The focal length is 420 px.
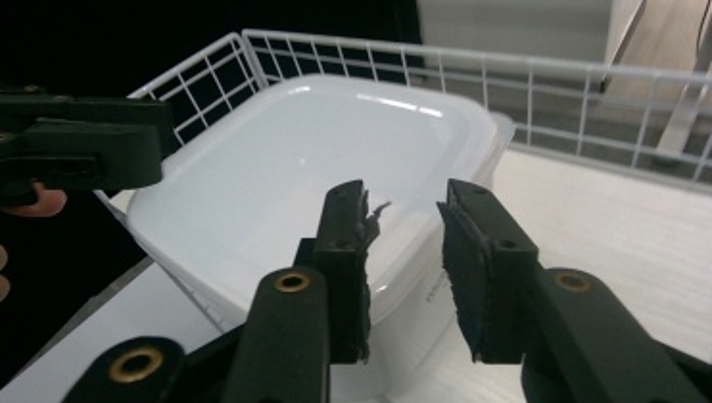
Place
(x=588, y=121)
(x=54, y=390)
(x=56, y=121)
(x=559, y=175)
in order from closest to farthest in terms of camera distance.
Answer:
(x=56, y=121), (x=559, y=175), (x=54, y=390), (x=588, y=121)

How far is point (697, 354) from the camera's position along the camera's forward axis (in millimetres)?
138

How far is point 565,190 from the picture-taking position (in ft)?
0.647

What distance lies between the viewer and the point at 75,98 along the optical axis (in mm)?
179

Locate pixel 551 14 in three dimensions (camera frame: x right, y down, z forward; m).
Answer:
(0.732, -0.699, 1.510)

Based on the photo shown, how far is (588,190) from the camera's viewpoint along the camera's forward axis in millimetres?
194

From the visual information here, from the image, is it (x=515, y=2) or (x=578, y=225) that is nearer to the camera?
(x=578, y=225)

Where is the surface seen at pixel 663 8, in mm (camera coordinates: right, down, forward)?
(1440, -904, 1871)

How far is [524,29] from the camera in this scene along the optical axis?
160.2cm

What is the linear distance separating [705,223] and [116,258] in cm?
120.2

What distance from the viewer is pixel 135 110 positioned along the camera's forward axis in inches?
7.07

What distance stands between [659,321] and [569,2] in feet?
5.402

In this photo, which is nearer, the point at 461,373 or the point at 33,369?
the point at 461,373

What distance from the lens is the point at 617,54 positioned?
5.408 feet

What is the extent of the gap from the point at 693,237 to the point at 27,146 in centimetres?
25.7

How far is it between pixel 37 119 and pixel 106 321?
38.8 cm

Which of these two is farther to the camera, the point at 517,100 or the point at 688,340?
the point at 517,100

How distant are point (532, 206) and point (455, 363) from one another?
0.086 meters

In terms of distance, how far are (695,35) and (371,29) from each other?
142.1cm

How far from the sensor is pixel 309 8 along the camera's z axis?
131.8 centimetres

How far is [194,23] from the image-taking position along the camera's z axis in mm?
1094

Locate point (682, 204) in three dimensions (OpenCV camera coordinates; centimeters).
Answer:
(14.4, 0.1, 17.8)

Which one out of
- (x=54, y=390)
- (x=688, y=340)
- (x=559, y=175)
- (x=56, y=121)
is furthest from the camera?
(x=54, y=390)
